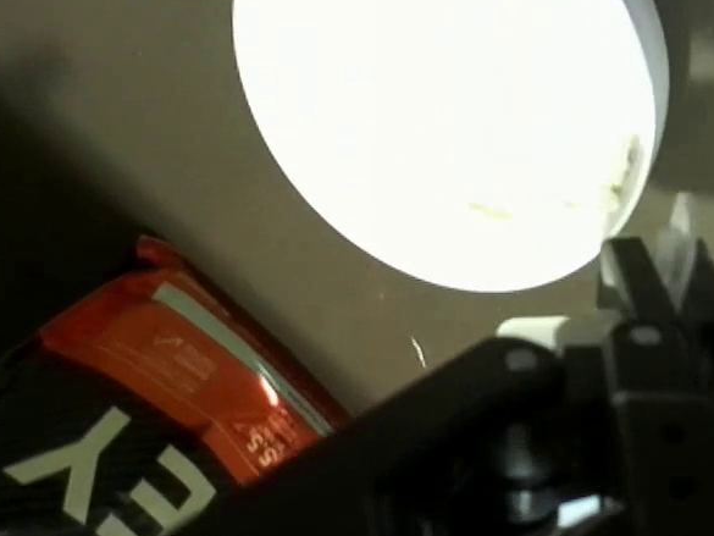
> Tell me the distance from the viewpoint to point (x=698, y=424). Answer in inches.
3.8 inches.
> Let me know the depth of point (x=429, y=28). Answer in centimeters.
30.4 centimeters.
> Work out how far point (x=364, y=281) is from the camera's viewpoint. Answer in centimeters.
47.7 centimeters.
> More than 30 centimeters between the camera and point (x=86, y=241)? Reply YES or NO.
YES.
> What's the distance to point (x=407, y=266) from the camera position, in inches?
14.0 inches.
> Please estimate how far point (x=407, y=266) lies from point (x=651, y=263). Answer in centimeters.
20.8 centimeters.
